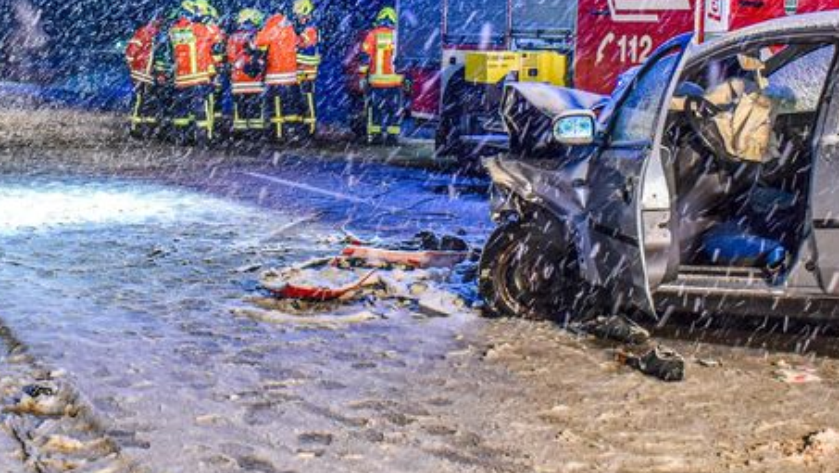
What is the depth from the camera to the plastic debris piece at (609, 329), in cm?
639.1
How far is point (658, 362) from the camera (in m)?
5.738
